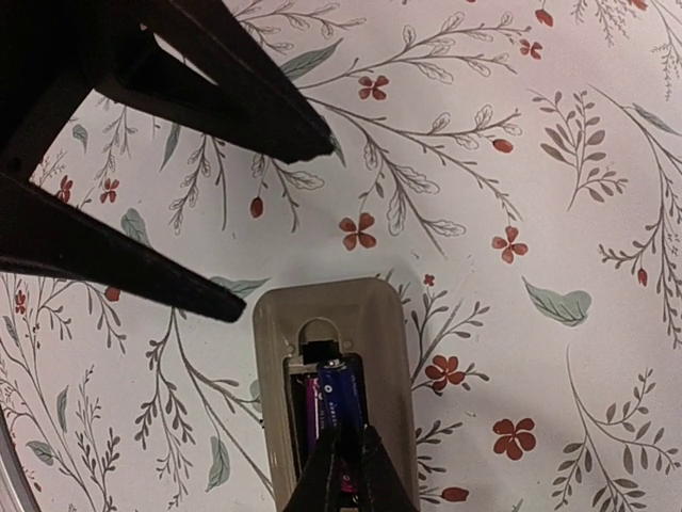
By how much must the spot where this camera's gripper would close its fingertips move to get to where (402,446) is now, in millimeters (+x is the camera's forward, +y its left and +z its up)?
(7, -17, -7)

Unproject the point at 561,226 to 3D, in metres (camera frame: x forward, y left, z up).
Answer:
(0.116, -0.079, 0.010)

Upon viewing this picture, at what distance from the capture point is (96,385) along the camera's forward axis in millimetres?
142

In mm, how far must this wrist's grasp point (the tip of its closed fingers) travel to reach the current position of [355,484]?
16

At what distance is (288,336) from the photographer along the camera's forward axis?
0.11m

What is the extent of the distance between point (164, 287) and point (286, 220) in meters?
0.09

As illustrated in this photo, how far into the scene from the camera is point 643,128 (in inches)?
4.47

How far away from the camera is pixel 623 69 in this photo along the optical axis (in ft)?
0.39

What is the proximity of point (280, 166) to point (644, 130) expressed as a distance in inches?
6.25

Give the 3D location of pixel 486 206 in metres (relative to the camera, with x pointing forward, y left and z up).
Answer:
(0.123, -0.052, 0.017)

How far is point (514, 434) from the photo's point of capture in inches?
4.17

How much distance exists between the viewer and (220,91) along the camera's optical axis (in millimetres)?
81

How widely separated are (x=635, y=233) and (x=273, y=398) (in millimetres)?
144

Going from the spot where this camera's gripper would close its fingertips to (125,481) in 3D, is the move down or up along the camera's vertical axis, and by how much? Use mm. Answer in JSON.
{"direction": "down", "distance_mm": 58}

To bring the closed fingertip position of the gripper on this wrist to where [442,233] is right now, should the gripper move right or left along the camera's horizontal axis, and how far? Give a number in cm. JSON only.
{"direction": "right", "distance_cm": 3.4}

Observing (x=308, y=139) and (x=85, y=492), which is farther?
(x=85, y=492)

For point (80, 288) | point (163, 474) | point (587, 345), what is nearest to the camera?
point (587, 345)

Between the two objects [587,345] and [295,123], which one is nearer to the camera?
[295,123]

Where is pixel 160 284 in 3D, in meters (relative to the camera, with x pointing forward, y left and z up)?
(0.050, 0.028, -0.005)

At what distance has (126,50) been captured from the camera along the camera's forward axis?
74 mm

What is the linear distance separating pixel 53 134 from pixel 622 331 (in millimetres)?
200

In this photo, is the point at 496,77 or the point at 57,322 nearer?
the point at 496,77

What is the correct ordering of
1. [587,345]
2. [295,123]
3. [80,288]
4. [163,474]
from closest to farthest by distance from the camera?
[295,123], [587,345], [163,474], [80,288]

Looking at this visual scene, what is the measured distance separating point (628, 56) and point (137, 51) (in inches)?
8.00

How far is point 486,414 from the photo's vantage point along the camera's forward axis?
110 millimetres

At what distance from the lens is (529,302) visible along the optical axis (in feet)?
0.37

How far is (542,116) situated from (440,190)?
0.06m
